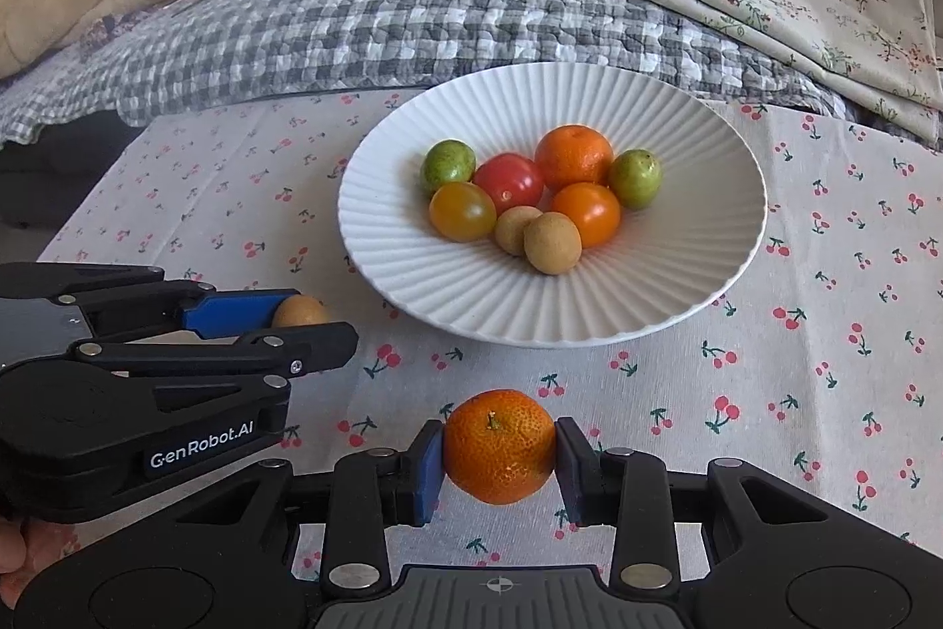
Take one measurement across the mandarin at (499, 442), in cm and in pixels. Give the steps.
True span ≈ 3.2 cm
Opposite edges: (499, 389), (499, 505)
Span in pixels = 505 − 389 = 116 px
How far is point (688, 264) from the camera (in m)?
0.208
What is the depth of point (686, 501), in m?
0.087
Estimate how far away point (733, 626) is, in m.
0.045
